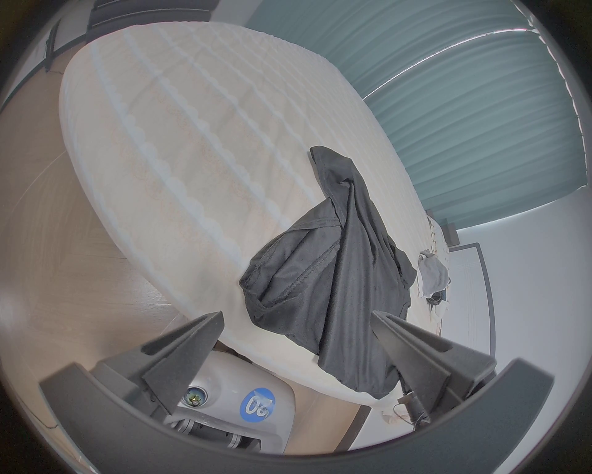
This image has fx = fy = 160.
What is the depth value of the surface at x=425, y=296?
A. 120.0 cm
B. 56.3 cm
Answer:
B
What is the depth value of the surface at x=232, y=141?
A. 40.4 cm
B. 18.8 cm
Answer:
B
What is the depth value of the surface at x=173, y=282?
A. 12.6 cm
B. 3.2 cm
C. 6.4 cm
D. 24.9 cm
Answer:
A
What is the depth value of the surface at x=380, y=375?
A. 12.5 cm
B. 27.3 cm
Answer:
B
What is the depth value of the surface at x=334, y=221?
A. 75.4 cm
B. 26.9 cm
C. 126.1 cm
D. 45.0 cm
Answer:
B
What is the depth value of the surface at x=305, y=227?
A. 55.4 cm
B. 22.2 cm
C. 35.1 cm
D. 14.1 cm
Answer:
B
